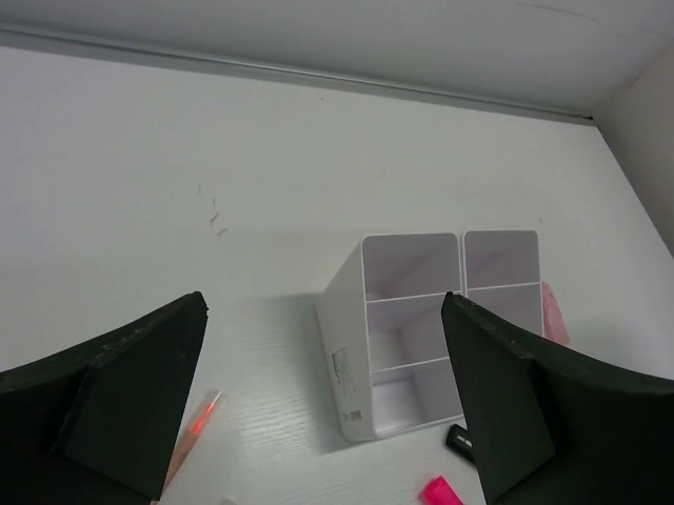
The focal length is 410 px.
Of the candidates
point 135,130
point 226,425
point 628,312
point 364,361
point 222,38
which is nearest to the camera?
point 364,361

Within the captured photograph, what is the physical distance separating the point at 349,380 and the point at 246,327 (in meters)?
0.111

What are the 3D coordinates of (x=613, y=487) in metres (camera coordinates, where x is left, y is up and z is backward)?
(-0.042, -0.036, -0.063)

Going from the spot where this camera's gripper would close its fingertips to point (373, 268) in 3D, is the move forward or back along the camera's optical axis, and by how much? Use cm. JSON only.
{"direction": "forward", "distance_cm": 22.9}

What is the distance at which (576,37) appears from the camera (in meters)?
0.680

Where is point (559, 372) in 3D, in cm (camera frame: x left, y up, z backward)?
(-4.0, -2.2, -7.5)

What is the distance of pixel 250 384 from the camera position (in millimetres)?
369

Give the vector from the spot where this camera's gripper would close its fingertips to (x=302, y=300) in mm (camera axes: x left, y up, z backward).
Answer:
(32, -30, -275)

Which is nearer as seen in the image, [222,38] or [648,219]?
[222,38]

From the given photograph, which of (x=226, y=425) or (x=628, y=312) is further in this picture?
(x=628, y=312)

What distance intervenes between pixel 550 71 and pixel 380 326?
62.3 cm

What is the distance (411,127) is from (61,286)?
47.9 cm

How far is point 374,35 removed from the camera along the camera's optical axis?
0.591 m

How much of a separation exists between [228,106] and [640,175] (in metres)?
0.786

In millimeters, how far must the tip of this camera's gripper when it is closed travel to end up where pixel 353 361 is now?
203

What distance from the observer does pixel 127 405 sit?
0.096 m

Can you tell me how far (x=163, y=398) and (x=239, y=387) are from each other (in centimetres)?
26.5

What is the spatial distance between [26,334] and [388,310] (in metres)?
0.294

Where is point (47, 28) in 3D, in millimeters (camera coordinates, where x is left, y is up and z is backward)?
(339, 259, -473)

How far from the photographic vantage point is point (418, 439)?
1.314 feet

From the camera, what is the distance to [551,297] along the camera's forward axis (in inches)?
21.32

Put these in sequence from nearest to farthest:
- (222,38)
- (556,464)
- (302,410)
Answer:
(556,464) < (302,410) < (222,38)

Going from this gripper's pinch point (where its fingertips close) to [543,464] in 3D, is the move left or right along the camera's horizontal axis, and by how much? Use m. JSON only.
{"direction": "right", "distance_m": 0.045}

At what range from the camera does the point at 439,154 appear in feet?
1.975

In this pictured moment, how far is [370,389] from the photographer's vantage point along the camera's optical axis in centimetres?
31.4

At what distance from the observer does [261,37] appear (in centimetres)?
55.2

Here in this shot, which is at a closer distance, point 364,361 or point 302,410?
point 364,361
